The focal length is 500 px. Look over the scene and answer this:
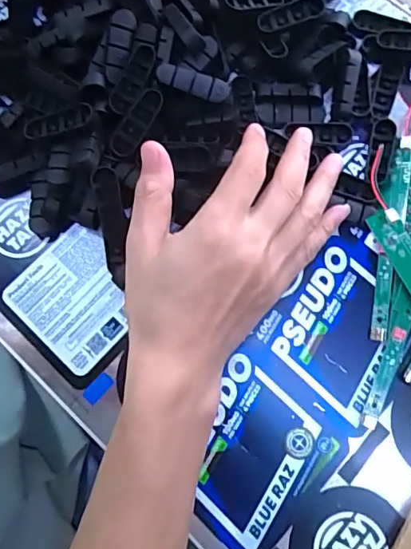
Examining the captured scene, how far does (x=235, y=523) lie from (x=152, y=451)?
81mm

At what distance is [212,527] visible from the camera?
31.0 centimetres

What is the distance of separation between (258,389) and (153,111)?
0.192 metres

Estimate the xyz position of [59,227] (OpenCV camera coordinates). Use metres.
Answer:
(-0.101, -0.033, 0.347)

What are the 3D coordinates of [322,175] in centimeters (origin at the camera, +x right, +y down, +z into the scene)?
(7.3, -6.1, 30.4)

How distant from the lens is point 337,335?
324 mm

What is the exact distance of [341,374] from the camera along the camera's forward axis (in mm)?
318

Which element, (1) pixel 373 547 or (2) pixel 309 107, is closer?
(1) pixel 373 547

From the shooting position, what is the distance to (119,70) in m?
0.331

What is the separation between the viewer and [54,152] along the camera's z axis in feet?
1.064

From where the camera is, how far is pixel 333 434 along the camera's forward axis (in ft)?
1.022

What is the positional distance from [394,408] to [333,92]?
0.221 meters

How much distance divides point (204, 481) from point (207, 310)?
114mm

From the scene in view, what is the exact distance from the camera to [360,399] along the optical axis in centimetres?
31.5

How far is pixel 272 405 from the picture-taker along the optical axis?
31.7cm

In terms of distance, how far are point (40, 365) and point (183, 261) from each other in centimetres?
13.0

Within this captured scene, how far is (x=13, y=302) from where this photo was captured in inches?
13.31

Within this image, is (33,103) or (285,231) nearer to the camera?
(285,231)

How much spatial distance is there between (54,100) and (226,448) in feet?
0.819

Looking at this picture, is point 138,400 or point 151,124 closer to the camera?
point 138,400

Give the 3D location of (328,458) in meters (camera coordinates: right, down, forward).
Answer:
(0.075, 0.111, 0.309)
